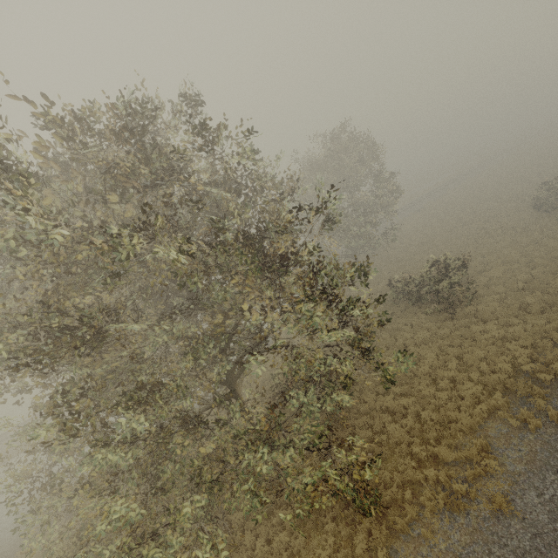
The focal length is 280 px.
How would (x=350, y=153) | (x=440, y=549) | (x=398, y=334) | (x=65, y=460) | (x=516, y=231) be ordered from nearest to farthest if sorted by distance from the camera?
1. (x=440, y=549)
2. (x=65, y=460)
3. (x=398, y=334)
4. (x=350, y=153)
5. (x=516, y=231)

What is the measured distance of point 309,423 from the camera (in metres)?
10.8

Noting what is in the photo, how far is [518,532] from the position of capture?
26.1 ft

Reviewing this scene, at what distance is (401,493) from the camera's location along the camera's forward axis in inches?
392

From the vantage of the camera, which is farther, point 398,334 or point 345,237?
point 345,237

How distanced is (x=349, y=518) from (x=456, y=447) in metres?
4.84

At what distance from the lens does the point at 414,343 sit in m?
16.6

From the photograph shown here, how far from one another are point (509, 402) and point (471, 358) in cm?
253

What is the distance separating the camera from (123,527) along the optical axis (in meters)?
6.67

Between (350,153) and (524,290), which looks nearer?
(524,290)

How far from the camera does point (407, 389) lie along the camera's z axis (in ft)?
44.9

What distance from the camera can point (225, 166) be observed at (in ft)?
26.4

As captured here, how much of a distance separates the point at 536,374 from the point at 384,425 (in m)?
6.50

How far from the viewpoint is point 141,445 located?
7.09 meters

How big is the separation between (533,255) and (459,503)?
719 inches

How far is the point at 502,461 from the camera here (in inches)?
379

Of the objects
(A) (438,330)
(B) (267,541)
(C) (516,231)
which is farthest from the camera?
(C) (516,231)

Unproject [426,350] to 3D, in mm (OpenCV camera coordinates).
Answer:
(8169, 3928, 15422)

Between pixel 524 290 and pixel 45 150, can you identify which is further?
pixel 524 290

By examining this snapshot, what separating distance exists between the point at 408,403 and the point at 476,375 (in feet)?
11.1

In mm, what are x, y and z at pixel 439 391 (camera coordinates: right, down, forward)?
(7500, 5223, 13008)

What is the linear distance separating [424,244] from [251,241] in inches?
1069
